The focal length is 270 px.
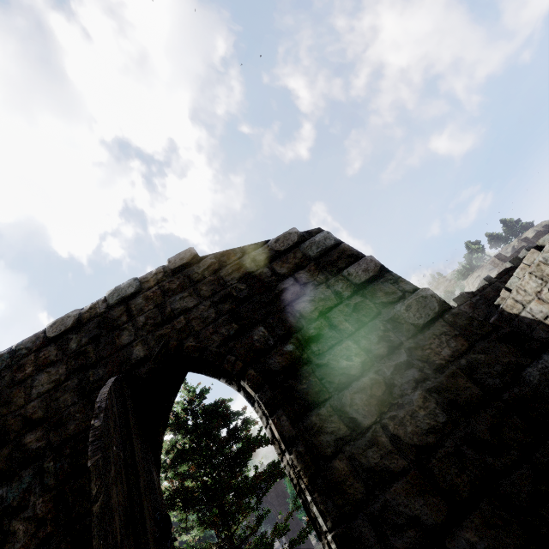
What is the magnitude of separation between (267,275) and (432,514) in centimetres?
344

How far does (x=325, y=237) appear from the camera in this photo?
4.88 meters

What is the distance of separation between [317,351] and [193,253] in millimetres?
3096

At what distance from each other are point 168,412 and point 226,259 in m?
2.64

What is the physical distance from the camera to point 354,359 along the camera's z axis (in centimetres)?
348

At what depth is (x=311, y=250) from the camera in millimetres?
4766

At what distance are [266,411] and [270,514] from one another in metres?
65.0

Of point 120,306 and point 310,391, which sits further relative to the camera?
point 120,306

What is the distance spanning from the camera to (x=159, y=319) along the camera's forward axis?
15.0 feet

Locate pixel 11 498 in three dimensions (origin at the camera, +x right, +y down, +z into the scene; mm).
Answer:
(-3180, 2713, 3320)

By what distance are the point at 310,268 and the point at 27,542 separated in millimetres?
4733

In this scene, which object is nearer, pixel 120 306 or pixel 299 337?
pixel 299 337

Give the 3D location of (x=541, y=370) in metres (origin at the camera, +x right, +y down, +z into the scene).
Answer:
(2.87, 1.03, 2.95)

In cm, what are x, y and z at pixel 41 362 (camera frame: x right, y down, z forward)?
(-386, 146, 455)

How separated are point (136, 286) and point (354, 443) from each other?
4378mm

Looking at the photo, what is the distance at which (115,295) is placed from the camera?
5.11m

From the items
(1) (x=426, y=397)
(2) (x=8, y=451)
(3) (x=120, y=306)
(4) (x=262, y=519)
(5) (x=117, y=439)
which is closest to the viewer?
(5) (x=117, y=439)

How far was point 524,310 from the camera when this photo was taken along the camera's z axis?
8250 mm

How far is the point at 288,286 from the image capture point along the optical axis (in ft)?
14.6

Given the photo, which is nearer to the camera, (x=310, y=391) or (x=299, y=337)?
(x=310, y=391)

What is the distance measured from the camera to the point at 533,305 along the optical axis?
7.92m

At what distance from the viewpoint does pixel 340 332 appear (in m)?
3.75

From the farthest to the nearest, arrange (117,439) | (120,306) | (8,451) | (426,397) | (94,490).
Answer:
(120,306) → (8,451) → (426,397) → (117,439) → (94,490)
